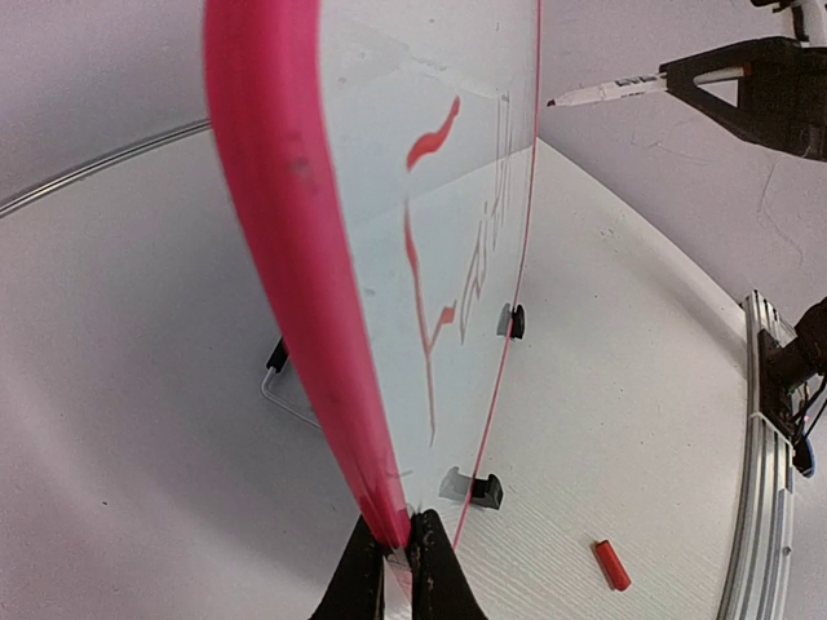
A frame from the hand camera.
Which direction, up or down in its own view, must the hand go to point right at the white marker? Up.
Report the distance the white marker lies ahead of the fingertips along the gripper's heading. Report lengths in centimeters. About 16.6 cm.
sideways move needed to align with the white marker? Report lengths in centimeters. 13.0 cm to the right.
